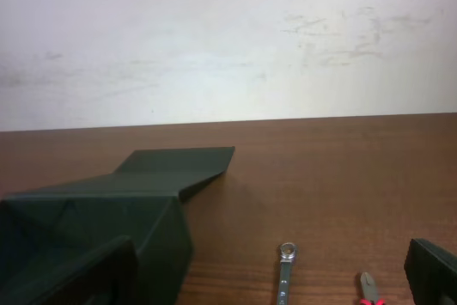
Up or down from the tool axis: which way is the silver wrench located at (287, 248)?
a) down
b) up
a)
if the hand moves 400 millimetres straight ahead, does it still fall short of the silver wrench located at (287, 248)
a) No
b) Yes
a)
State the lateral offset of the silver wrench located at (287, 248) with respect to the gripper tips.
right 0.7 inches
